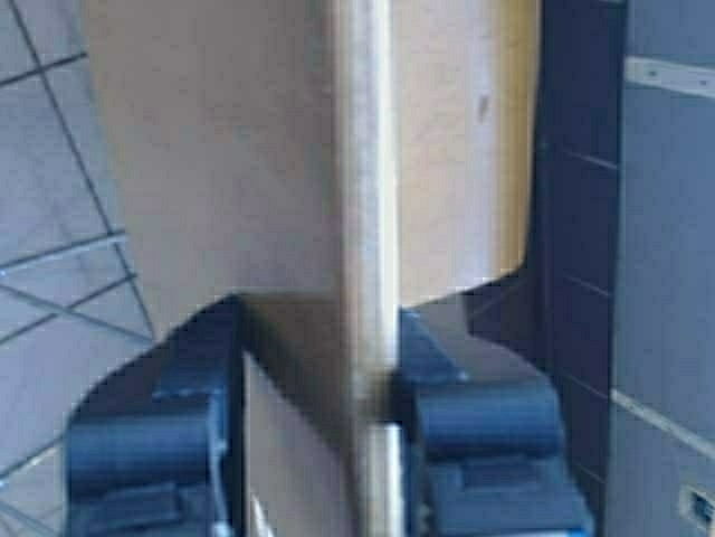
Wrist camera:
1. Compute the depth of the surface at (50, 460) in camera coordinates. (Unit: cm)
93.1 centimeters.
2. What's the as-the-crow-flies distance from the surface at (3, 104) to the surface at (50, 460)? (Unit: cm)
44.4 centimeters
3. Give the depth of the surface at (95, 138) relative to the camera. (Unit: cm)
It's roughly 82.4 centimeters from the lens.
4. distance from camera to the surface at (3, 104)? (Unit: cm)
The depth is 75.5 centimeters.
